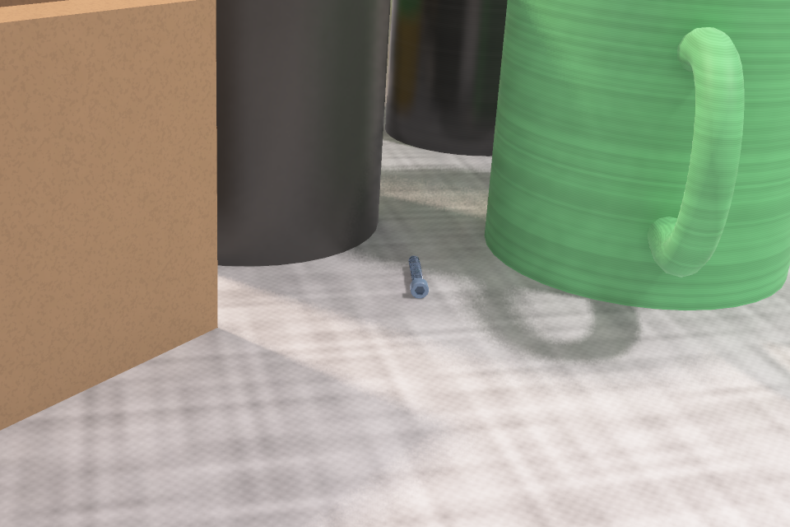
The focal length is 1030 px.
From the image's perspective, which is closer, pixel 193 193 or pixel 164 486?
pixel 164 486

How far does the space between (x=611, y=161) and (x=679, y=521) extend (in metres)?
0.102

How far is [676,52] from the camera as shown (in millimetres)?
240

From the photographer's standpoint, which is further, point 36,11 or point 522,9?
point 522,9

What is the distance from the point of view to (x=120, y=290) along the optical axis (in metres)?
0.210

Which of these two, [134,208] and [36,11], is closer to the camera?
[36,11]

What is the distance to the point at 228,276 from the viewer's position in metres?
0.267

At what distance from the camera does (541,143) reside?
0.265m

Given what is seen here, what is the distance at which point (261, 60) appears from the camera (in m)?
0.254

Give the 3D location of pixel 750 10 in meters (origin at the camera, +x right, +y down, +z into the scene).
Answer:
(0.081, -0.058, 0.236)

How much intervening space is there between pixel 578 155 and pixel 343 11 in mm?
70

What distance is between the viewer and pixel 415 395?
8.48 inches

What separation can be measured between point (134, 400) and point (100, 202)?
0.132 ft

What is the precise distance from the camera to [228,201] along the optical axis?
26.7cm

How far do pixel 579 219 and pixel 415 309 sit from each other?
0.158ft

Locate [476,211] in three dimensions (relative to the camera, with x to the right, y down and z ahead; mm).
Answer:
(26, -17, 327)

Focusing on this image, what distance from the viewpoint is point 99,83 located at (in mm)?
192
